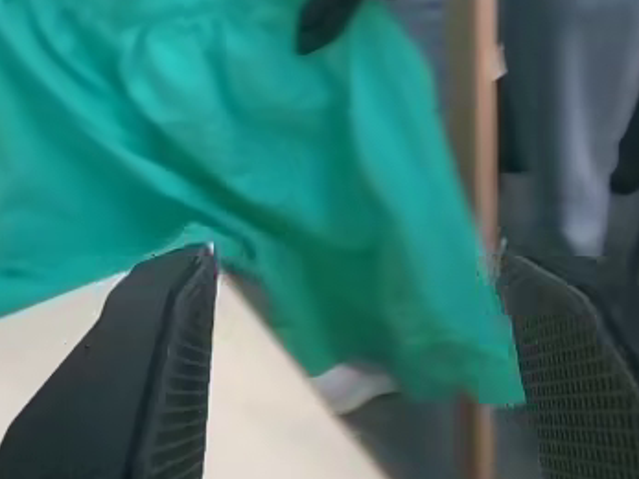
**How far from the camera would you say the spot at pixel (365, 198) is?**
Approx. 51.6 cm.

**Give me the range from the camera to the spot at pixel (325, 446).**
Approx. 32.5 cm.

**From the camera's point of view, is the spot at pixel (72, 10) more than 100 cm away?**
No.

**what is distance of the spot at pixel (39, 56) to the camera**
Approx. 50.2 cm.

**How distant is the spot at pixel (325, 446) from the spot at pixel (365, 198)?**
Approx. 22.8 cm.

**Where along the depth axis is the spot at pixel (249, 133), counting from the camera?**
Approx. 52.3 cm.

